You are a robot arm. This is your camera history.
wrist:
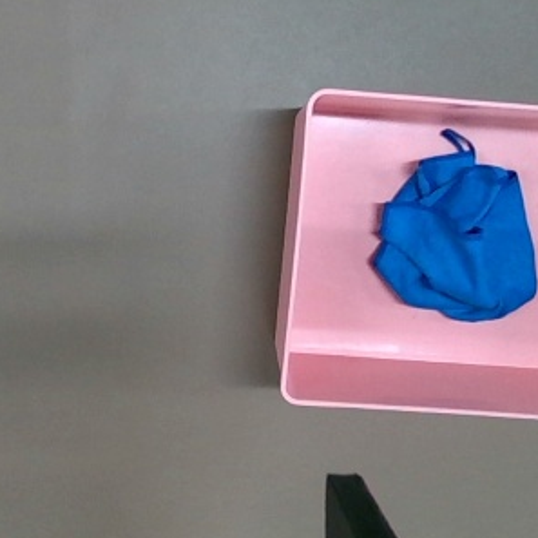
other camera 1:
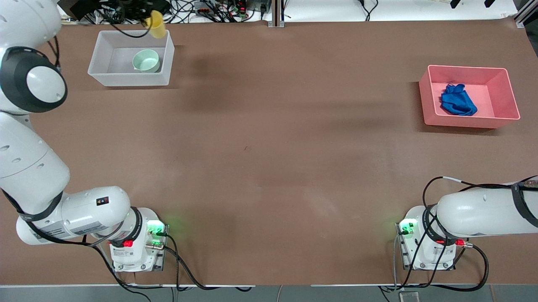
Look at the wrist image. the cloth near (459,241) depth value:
0.580 m.
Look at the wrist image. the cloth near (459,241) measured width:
0.143 m.
